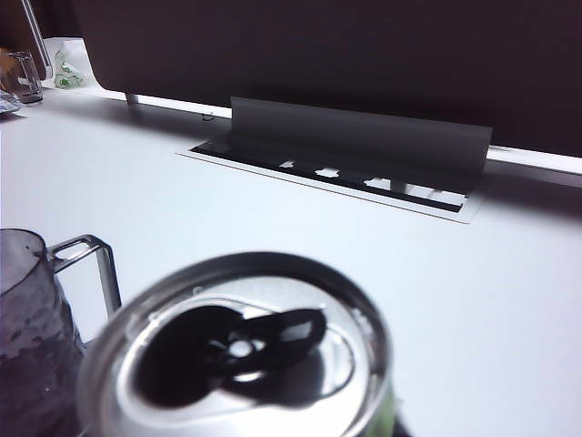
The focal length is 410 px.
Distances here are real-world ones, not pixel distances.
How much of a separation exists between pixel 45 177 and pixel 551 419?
57.0cm

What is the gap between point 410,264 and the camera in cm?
32.5

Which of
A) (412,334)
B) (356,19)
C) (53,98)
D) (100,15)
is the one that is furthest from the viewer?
(53,98)

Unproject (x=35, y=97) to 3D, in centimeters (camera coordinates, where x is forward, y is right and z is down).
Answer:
(88.5, -55.7, -25.4)

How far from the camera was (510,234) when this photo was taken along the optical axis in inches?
13.83

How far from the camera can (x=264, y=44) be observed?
22.05 inches

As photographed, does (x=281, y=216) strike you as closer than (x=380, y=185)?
Yes

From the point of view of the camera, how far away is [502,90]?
0.421 metres

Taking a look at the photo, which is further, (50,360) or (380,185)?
(380,185)

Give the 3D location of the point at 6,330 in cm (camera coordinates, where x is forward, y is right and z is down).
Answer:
(17.1, -12.0, 4.7)

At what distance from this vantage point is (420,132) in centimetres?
46.0

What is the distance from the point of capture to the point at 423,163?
472mm

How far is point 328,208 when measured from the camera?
409 millimetres

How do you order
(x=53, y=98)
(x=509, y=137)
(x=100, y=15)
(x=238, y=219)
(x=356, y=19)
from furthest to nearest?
(x=53, y=98) → (x=100, y=15) → (x=356, y=19) → (x=509, y=137) → (x=238, y=219)

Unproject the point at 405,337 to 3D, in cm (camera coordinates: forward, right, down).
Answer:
(26.0, 6.8, 7.5)

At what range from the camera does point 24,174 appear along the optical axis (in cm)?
54.1

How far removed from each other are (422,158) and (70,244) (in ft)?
1.215

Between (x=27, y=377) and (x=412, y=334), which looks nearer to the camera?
(x=27, y=377)

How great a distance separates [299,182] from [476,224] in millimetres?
189

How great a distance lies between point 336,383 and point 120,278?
0.196 meters

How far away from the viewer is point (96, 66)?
812 millimetres

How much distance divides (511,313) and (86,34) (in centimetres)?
84.0

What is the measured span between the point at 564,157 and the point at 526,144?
5.5cm
